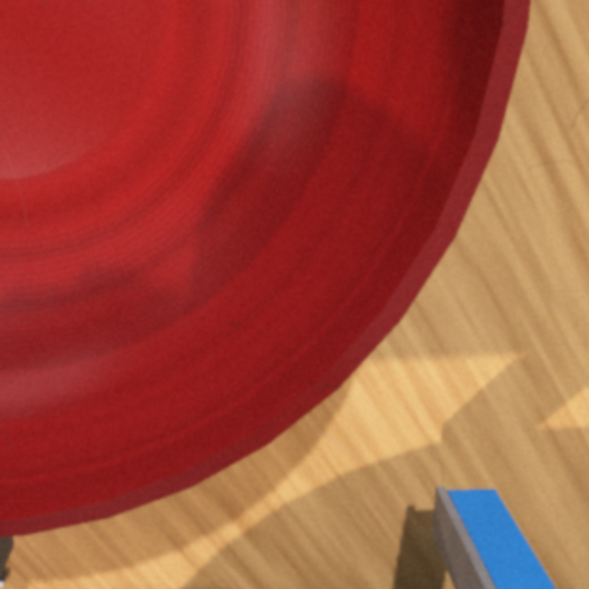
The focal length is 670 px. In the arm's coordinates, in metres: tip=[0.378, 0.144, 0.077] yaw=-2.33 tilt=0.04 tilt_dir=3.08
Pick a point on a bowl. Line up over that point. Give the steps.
Bowl: pixel (92, 183)
Going straight down, the gripper lands at: (221, 476)
Error right in the image ≈ -0.022 m
Error up in the image ≈ 0.068 m
Image right, in the arm's axes = (cos(yaw), sin(yaw)) = (cos(-2.33), sin(-2.33)) = (-0.688, -0.725)
Image up, in the arm's axes = (-sin(yaw), cos(yaw)) = (0.725, -0.688)
Move = error right × image right + error up × image up = -0.022 × (-0.688, -0.725) + 0.068 × (0.725, -0.688) = (0.064, -0.031) m
Goal = tip + move = (0.378, 0.144) + (0.064, -0.031) = (0.442, 0.113) m
Distance to move = √(0.064² + (-0.031)²) = 0.071 m
Lined up already (within 0.02 m)? 0.071 ≥ 0.02, so no
